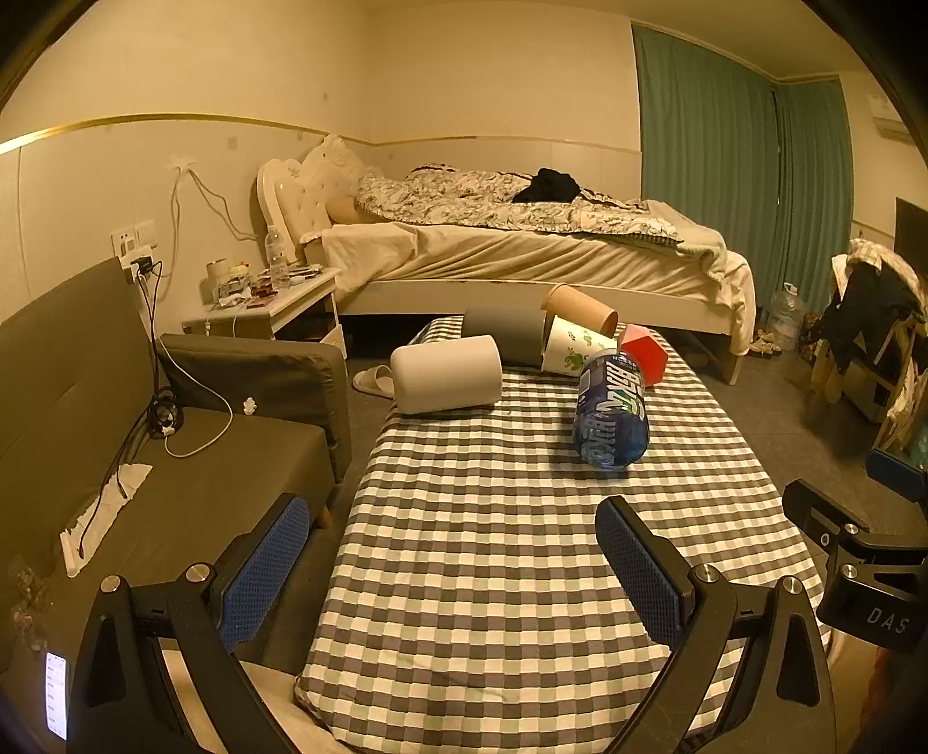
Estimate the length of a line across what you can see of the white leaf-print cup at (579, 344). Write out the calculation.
True size: about 5.8 cm
Edge pixels: (574, 376), (582, 326)
Size in the image = sqrt((582 - 574)^2 + (376 - 326)^2) = 51 px
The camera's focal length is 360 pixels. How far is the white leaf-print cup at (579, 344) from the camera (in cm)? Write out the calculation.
Depth = focal length * true size / size in the image = 360 * 5.8 / 51 = 40.9 cm
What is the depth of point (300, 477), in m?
0.611
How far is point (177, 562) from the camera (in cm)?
38.8
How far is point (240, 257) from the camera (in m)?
1.143
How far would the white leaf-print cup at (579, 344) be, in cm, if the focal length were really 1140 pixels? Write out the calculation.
Depth = focal length * true size / size in the image = 1140 * 5.8 / 51 = 129.6 cm
